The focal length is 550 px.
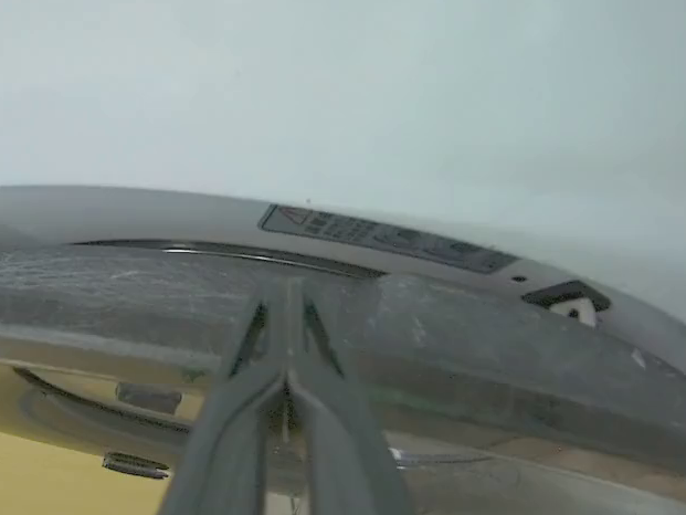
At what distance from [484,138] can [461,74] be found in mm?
18

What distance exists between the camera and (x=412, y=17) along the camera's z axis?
0.321 ft

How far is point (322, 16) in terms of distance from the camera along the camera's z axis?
0.098 metres

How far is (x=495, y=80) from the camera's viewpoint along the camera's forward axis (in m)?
0.108

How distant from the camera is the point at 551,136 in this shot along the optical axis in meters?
0.120

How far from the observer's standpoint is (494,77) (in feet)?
0.354

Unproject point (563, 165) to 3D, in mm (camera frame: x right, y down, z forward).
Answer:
(48, -20, 127)

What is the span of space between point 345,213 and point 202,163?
40mm

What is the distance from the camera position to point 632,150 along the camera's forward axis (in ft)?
0.401

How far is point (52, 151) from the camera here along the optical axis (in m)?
0.136

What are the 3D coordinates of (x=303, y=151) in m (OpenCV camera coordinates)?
(-0.010, -0.025, 0.128)

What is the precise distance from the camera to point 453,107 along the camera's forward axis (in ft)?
0.376

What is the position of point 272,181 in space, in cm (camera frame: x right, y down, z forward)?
(-1.8, -1.9, 13.8)

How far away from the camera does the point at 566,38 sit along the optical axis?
10.0 cm

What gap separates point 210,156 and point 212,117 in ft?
0.043
